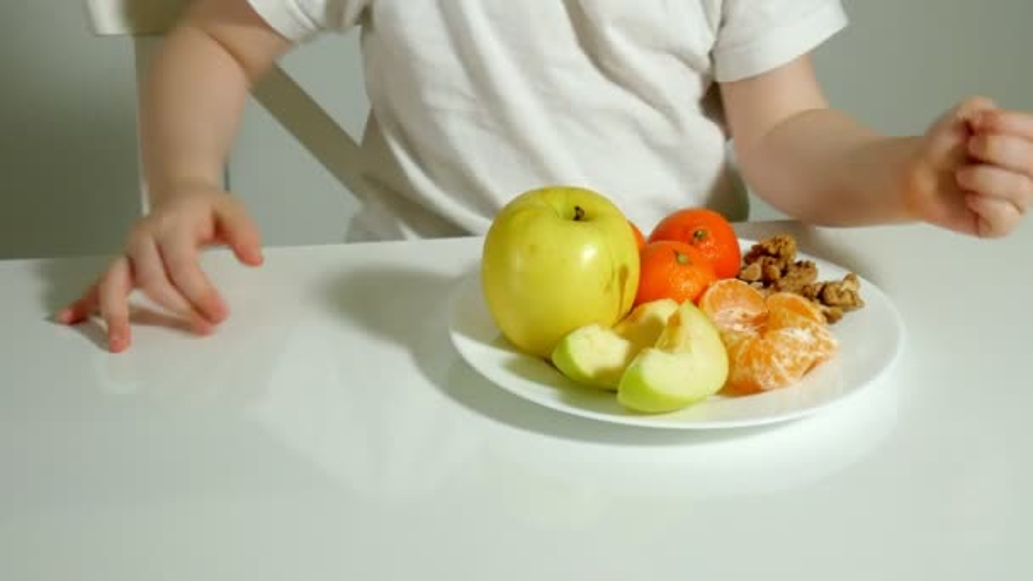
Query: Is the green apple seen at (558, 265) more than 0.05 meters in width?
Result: Yes
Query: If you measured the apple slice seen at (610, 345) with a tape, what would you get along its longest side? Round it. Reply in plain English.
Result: The longest side of the apple slice seen at (610, 345) is approximately 0.06 meters.
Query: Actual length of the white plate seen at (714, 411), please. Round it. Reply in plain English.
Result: Judging from the image, the white plate seen at (714, 411) is about 0.21 meters long.
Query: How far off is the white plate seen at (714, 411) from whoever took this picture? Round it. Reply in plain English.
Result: Judging by eye, the white plate seen at (714, 411) is 0.86 meters from the camera.
